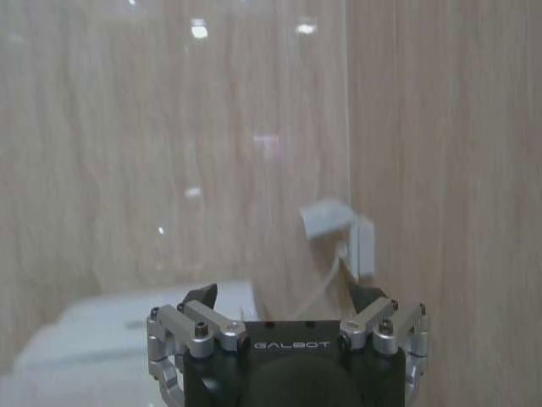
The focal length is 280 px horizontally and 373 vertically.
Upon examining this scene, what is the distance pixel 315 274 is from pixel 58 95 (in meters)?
0.731

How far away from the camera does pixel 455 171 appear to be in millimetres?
334

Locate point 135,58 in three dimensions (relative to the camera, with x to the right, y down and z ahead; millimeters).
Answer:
(-348, -282, 687)

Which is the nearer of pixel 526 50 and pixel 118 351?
pixel 526 50

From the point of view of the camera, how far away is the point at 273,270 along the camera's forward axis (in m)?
0.715

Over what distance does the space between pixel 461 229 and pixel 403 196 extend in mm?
136

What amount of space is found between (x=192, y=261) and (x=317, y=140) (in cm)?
39.9

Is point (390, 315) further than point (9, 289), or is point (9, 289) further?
point (9, 289)

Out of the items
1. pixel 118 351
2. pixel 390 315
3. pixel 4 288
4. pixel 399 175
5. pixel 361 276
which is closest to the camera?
pixel 390 315

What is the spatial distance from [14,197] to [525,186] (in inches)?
38.10

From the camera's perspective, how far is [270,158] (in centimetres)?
71.2

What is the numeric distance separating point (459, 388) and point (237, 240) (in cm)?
50.7

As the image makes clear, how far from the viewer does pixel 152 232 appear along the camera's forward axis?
699mm

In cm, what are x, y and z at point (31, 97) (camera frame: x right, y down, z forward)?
(-59.7, -20.2, 67.3)

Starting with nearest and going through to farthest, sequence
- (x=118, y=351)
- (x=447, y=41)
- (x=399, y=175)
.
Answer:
(x=447, y=41) < (x=118, y=351) < (x=399, y=175)

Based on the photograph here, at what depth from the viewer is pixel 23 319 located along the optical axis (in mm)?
673

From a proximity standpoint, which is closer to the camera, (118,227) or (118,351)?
(118,351)

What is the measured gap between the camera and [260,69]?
70.4 centimetres

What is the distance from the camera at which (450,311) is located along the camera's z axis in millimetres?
351

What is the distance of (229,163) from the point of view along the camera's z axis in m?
0.708

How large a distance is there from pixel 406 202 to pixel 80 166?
743 millimetres

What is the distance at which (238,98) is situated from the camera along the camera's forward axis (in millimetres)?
705

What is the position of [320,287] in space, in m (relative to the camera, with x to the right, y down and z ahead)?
(0.124, 0.157, 0.714)
